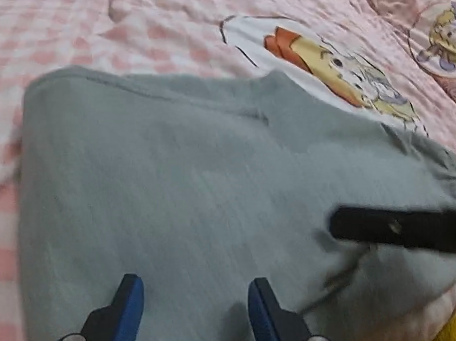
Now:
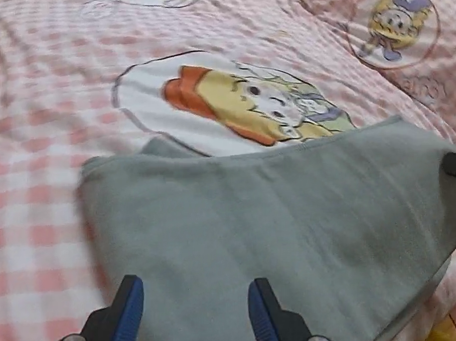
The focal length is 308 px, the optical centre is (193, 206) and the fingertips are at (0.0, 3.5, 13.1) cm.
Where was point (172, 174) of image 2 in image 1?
[292, 104]
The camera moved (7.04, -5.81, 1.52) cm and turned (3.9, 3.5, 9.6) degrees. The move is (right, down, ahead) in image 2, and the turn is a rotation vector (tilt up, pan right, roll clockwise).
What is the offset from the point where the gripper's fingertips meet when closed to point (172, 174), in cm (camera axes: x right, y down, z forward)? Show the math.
Same point in image 1: (292, 104)
Lens distortion: too large to triangulate
Estimated depth ≈ 21.2 cm
Right of the camera = (x − centre x) × depth ÷ focal length = (172 − 193) × 21.2 ÷ 308 = -1.4 cm
Down from the camera = (y − centre y) × depth ÷ focal length = (174 − 206) × 21.2 ÷ 308 = -2.2 cm
Offset = (right, down, depth) − fingertips = (-1.4, -2.2, 21.2) − (0.0, 3.5, 13.1) = (-1.4, -5.7, 8.1) cm
Is that point where the fingertips would close? no
